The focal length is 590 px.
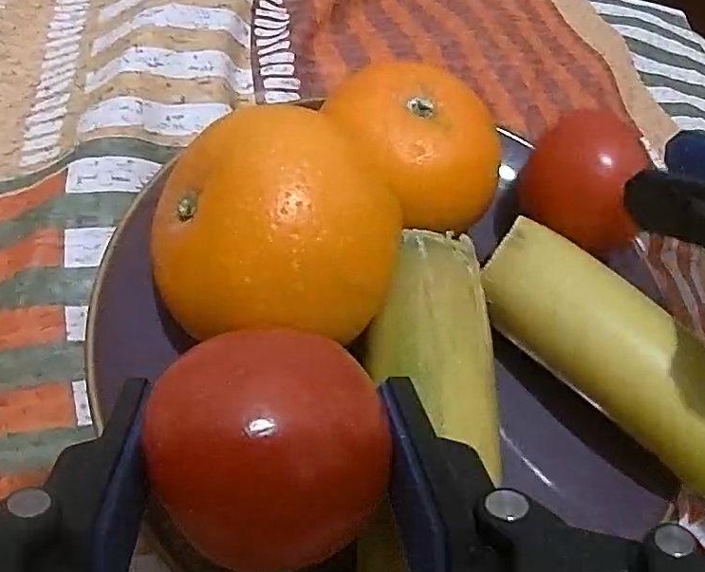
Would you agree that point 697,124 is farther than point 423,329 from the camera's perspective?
Yes

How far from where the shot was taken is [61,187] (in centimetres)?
16.3

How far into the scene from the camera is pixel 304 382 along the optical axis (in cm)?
9.8

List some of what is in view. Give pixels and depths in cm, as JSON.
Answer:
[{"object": "tomato", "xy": [267, 448], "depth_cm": 9.1}, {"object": "dark plate", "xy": [572, 448], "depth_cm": 17.0}]

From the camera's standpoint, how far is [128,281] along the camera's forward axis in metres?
0.15

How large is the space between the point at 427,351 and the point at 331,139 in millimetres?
55

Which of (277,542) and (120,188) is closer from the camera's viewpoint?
(277,542)

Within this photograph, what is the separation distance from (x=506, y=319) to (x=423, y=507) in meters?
0.09

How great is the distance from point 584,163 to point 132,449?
151mm

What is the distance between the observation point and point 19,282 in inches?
5.98

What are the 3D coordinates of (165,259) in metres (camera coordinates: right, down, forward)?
(-0.044, -0.006, 0.133)

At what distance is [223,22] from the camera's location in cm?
20.7

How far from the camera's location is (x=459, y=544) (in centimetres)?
7.7

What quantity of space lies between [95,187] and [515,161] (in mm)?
152

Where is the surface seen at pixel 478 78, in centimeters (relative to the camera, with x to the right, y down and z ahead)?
(5.8, -9.0, 24.3)

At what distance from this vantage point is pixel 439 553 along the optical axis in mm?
76

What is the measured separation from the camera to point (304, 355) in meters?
0.10

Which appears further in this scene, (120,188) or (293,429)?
(120,188)
